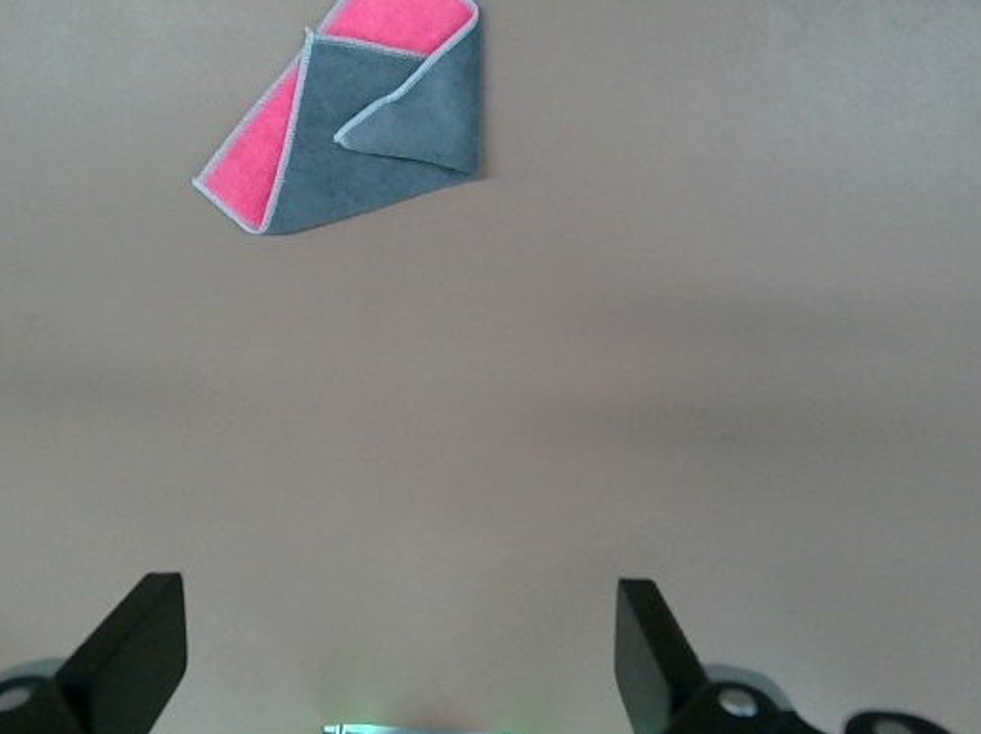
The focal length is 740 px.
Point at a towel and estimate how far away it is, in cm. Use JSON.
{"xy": [365, 128], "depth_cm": 54.9}
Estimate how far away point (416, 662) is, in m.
0.687
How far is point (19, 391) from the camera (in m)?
0.620
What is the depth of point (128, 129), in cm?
56.3
